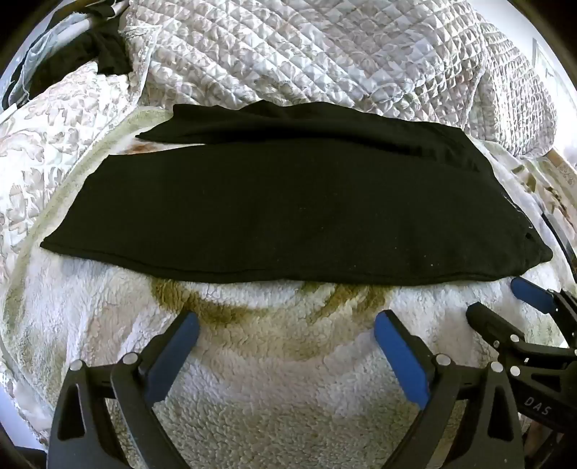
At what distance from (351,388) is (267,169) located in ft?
0.580

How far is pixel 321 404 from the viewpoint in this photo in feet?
0.276

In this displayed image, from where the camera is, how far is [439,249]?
135mm

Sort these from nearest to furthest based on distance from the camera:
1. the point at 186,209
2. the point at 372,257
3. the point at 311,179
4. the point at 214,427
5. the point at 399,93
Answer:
the point at 214,427, the point at 372,257, the point at 186,209, the point at 311,179, the point at 399,93

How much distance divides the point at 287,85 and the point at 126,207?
36.5cm

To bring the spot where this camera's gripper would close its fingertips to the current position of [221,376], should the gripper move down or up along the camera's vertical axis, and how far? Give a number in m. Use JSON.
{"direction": "down", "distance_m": 0.027}

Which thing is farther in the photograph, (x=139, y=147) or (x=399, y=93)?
(x=399, y=93)

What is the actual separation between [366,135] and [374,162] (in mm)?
56

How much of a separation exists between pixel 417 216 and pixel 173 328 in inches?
7.19

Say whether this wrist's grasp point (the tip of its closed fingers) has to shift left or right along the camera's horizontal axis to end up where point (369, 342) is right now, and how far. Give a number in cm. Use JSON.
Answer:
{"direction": "right", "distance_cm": 4.4}

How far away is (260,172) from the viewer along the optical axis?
18.4 centimetres

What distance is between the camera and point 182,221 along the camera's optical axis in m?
0.148

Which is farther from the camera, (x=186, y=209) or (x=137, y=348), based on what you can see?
(x=186, y=209)

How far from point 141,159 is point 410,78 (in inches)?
19.85

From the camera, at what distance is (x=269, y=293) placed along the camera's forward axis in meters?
0.124

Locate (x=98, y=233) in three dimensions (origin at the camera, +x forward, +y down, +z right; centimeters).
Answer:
(13.5, -1.2, -15.4)

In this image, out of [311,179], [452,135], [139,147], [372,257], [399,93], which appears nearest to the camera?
[372,257]

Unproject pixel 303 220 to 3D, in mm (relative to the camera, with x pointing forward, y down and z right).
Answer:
(150, -19, 12)

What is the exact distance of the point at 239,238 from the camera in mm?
141

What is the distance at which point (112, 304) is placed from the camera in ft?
0.346

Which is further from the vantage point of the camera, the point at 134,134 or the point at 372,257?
the point at 134,134

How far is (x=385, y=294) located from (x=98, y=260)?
0.199 m

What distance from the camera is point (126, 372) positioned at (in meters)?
0.054

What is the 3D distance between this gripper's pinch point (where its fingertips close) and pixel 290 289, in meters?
0.013

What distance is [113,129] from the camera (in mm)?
256

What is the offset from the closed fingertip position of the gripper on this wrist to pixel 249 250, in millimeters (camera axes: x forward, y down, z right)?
(5, -33, -22)

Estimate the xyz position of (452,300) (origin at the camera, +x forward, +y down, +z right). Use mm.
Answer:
(117, 36, 114)
